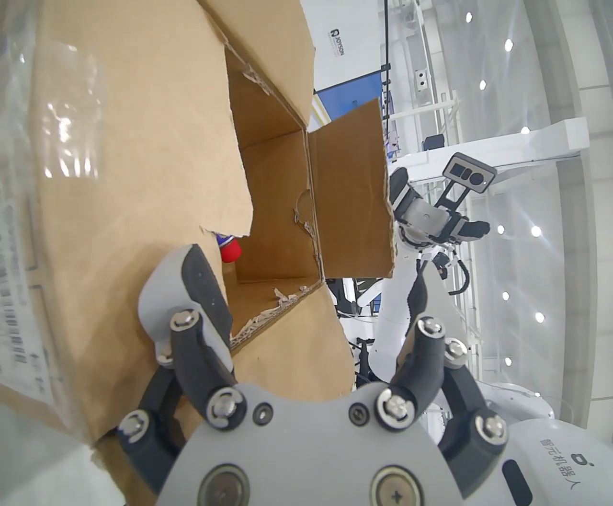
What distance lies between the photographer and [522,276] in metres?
5.63

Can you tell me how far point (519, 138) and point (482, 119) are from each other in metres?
0.95

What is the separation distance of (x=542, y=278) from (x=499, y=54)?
536.7cm

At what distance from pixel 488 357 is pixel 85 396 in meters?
8.25

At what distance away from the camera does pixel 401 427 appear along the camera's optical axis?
0.06m

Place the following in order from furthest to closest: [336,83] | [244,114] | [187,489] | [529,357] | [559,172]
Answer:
1. [529,357]
2. [559,172]
3. [336,83]
4. [244,114]
5. [187,489]

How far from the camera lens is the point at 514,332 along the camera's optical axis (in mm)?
5818

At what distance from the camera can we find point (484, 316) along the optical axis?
6017 mm

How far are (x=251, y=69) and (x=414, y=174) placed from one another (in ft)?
19.63

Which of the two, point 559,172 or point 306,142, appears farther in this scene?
point 559,172

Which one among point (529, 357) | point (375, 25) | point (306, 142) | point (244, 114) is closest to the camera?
point (244, 114)

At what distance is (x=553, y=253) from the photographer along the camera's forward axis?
5229mm

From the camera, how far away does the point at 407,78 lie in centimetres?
502.6

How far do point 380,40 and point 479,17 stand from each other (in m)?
4.84

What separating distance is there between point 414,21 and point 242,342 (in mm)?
7052

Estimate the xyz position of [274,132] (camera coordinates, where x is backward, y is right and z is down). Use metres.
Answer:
(-0.331, -0.057, -0.177)

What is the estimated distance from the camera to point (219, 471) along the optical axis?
0.05 metres

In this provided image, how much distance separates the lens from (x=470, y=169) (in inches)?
12.60

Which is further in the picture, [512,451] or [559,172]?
[559,172]

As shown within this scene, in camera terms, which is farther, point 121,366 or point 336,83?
point 336,83

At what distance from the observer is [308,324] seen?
243mm

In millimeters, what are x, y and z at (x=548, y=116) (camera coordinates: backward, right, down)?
(-4278, 4898, -2840)

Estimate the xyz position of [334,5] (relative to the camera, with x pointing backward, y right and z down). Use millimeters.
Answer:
(-1830, 174, -2127)
